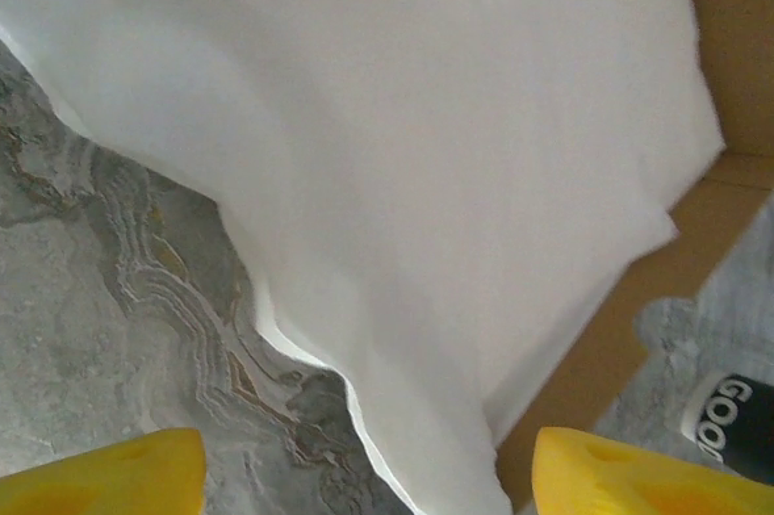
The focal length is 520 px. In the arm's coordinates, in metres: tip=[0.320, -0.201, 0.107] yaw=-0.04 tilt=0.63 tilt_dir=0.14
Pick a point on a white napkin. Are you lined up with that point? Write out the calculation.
White napkin: pixel (413, 124)
Where the gripper would land if it went straight down: (202, 297)
Offset right in the image ~ 0.062 m
Offset up in the image ~ 0.052 m
Image right, in the arm's axes = (cos(yaw), sin(yaw)) = (cos(-0.04), sin(-0.04)) = (0.999, -0.040)
Image up, in the arm's axes = (-sin(yaw), cos(yaw)) = (0.040, 0.999)
Move = offset right * image right + offset up * image up = 0.062 * (0.999, -0.040) + 0.052 * (0.040, 0.999) = (0.064, 0.049) m
New position = tip + move = (0.320, -0.201) + (0.064, 0.049) = (0.384, -0.152) m
Distance to move = sqrt(0.064**2 + 0.049**2) = 0.081 m
Lined up (within 0.02 m)? 0.081 >= 0.02, so no
